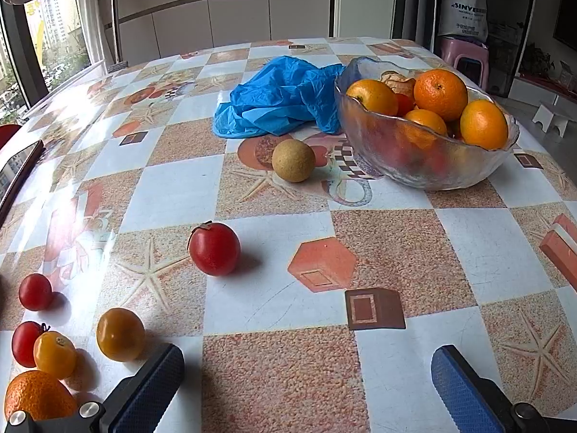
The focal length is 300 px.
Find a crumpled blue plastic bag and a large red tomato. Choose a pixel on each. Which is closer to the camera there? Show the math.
Crumpled blue plastic bag: at (280, 98), depth ≈ 19.7 cm
Large red tomato: at (213, 248), depth ≈ 12.7 cm
Comparison: 12.7 < 19.7
Closer: large red tomato
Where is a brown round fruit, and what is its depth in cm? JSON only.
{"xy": [293, 160], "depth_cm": 16.2}
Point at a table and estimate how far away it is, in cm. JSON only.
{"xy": [400, 395], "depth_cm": 10.5}
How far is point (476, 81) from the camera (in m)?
1.233
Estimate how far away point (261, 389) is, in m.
0.106
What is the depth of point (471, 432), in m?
0.070
